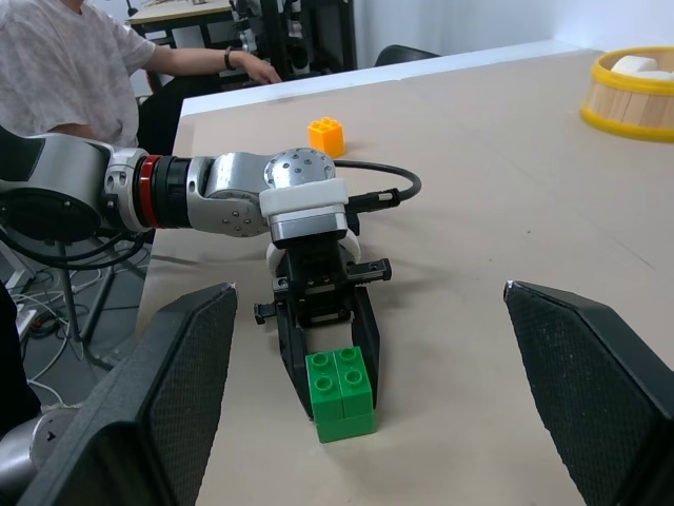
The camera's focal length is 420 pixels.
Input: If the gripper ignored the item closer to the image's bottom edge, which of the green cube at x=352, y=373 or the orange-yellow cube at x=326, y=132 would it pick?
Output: the orange-yellow cube
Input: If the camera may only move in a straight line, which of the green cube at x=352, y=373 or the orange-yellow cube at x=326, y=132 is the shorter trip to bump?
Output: the green cube
